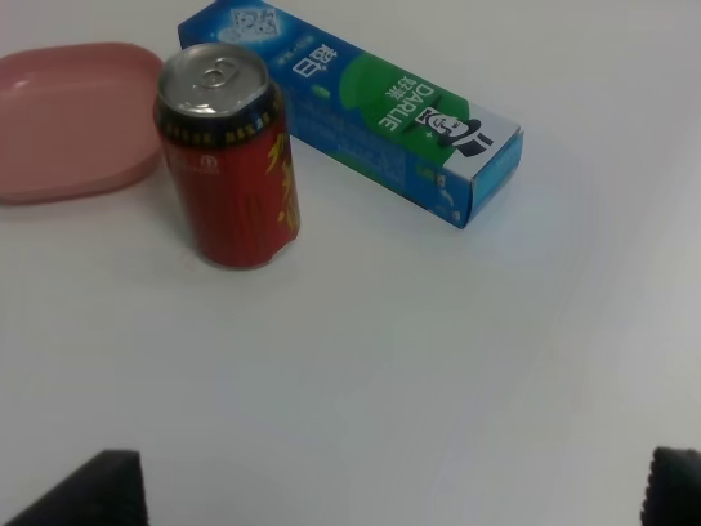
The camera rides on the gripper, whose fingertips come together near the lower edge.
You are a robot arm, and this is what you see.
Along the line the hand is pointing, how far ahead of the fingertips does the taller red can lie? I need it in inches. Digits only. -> 11.5
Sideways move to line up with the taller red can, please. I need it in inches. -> 3.0 to the left
